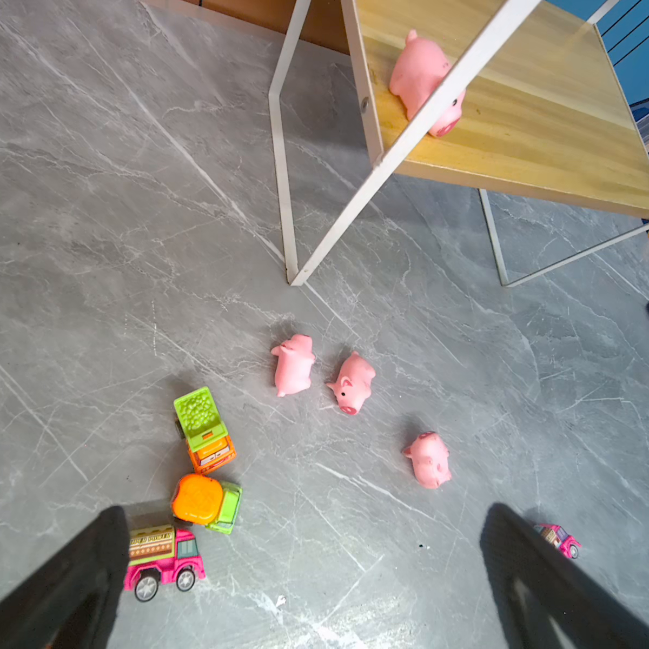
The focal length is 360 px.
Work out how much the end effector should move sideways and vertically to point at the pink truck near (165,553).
0.086 metres to the left, 0.133 metres down

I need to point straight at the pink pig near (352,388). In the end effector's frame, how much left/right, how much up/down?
0.039 metres to the right, 0.095 metres down

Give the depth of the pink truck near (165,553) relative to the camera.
0.224 metres

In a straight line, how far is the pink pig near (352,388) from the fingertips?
0.209 metres

